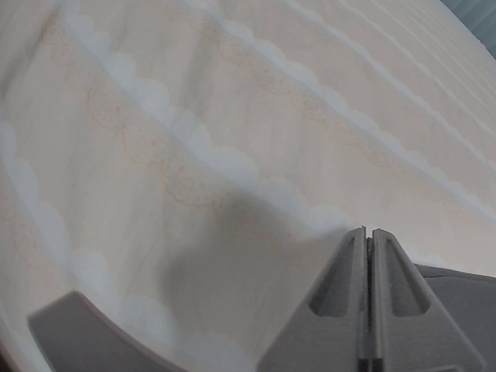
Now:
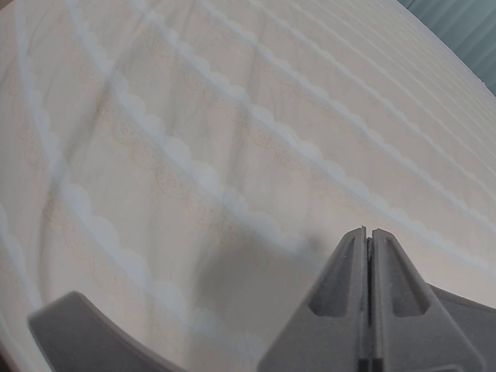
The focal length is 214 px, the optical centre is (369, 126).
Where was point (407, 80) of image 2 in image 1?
[410, 23]
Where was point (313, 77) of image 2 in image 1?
[304, 1]
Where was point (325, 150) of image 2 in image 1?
[321, 75]
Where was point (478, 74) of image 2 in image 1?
[477, 37]
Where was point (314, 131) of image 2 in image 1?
[306, 53]
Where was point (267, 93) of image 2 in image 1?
[246, 9]
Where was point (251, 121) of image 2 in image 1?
[223, 35]
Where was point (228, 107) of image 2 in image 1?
[195, 20]
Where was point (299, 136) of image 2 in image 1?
[285, 55]
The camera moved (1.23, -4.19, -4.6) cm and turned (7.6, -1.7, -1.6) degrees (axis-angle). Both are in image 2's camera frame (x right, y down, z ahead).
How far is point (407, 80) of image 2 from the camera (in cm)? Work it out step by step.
In image 1: (410, 23)
Lens distortion: too large to triangulate
Depth ≈ 41.9 cm
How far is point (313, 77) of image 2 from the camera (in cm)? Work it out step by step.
In image 1: (304, 1)
Lens distortion: too large to triangulate
Depth ≈ 25.8 cm
